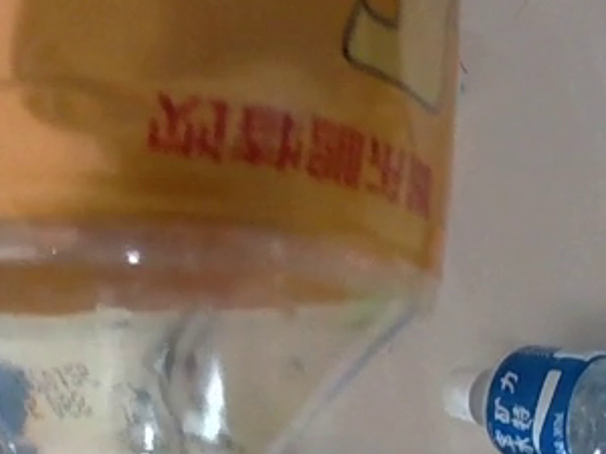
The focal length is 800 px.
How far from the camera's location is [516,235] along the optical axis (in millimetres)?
504

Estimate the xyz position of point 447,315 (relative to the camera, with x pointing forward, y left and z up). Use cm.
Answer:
(52.7, -9.4, -5.9)

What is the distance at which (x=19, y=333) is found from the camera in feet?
0.197

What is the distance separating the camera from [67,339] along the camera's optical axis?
60 mm

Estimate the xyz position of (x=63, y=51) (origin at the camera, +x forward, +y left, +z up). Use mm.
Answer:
(56, 17, 12)

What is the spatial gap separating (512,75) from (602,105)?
74 mm

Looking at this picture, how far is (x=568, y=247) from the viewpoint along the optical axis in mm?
475

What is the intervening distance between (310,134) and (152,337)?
1.9cm

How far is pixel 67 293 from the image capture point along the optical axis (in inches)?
2.26

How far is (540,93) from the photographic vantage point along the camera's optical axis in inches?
20.56

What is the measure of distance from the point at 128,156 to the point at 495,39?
0.542 metres

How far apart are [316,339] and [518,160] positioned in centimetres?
47.6

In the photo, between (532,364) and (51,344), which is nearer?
(51,344)

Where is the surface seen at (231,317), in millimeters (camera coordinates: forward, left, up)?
(61, 6, -7)

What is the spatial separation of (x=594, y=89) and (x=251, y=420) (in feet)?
1.546

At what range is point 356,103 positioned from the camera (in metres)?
0.063

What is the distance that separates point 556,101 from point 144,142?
0.490m

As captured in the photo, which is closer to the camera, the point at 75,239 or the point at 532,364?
the point at 75,239

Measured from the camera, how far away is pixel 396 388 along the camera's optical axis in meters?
0.543

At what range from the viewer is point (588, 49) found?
50.3 centimetres
